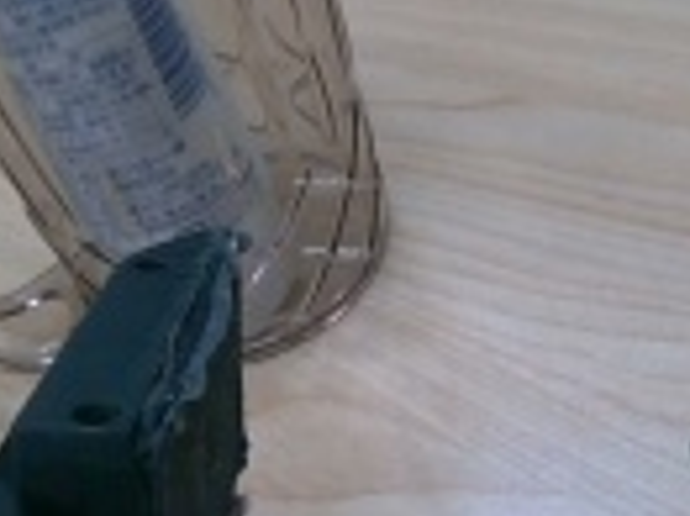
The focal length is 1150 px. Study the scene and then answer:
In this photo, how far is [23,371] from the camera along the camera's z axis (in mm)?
245

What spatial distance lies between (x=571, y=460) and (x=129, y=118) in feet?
0.32

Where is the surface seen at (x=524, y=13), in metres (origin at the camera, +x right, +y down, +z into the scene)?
(0.048, -0.065, 0.306)

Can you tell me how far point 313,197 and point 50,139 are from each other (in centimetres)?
5.2

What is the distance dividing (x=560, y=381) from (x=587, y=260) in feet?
0.10

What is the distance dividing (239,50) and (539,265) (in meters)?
0.08

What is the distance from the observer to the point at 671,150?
0.26 metres

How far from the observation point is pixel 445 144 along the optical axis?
27.6cm

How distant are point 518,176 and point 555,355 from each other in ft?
0.17

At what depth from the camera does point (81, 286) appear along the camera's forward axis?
23.9 centimetres

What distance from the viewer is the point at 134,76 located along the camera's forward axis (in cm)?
18.8

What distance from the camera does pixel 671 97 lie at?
0.878ft

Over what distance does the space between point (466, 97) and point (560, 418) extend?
102 mm

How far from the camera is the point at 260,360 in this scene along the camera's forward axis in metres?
0.24

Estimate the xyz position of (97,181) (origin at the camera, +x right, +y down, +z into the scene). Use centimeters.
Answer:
(-4.3, -1.3, 20.4)

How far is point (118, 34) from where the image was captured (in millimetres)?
182

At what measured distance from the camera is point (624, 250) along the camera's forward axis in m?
0.24

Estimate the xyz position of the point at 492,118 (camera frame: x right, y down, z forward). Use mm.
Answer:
(36, -34, 279)
